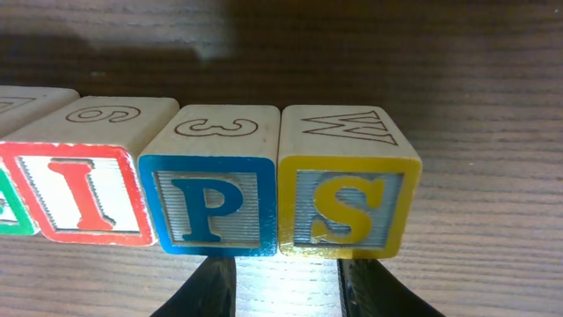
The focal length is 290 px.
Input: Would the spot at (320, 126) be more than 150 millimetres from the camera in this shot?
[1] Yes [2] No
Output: [2]
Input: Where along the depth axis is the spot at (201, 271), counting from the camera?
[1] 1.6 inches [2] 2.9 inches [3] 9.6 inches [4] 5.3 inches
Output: [2]
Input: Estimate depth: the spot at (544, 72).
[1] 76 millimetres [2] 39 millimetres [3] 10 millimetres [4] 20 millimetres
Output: [1]
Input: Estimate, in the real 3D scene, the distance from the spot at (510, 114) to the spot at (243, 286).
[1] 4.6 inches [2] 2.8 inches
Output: [1]
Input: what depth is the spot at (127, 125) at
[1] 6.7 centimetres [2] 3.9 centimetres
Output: [1]
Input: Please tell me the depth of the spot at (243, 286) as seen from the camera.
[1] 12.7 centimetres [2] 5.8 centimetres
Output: [1]
